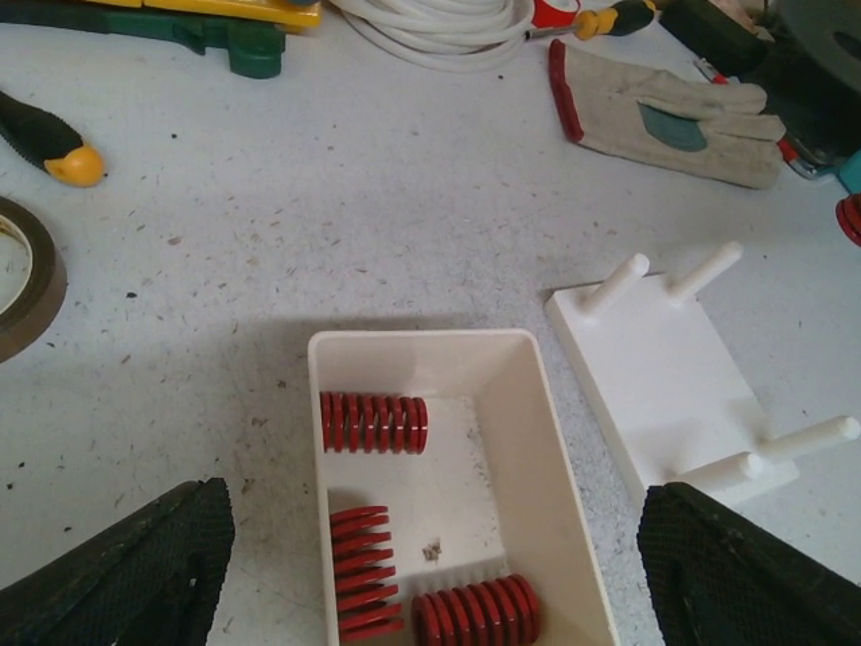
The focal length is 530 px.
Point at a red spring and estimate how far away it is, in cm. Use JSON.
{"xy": [384, 423], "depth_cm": 25.6}
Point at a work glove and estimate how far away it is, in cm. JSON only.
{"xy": [638, 113], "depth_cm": 49.3}
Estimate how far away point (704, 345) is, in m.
0.366
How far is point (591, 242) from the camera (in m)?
0.403
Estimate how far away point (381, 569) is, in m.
0.227
